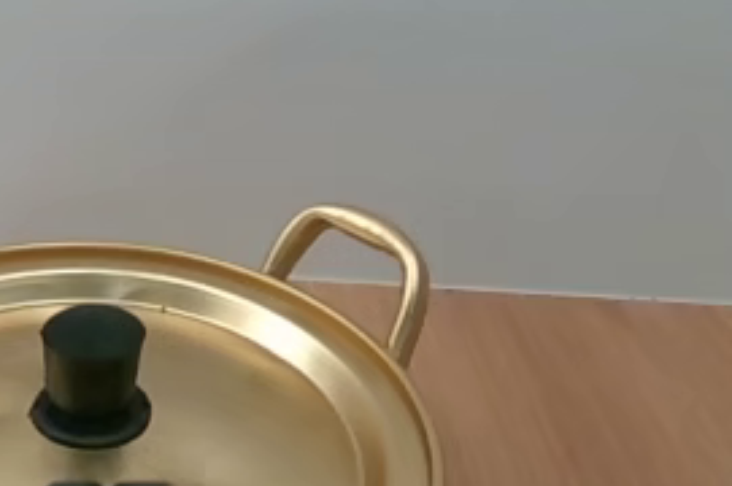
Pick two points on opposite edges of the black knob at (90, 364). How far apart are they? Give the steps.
Physical size ≈ 3.1 cm
Edges: (90, 306), (90, 446)
Apparent size = 446 - 306 = 140 px
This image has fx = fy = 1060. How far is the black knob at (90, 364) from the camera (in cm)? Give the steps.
Distance from the camera = focal length * physical size / apparent size = 1060 * 3.1 / 140 = 23.5 cm
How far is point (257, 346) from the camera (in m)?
0.284
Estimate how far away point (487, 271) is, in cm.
45.0
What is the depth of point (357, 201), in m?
0.432
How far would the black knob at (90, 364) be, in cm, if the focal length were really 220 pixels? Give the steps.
Distance from the camera = focal length * physical size / apparent size = 220 * 3.1 / 140 = 4.9 cm
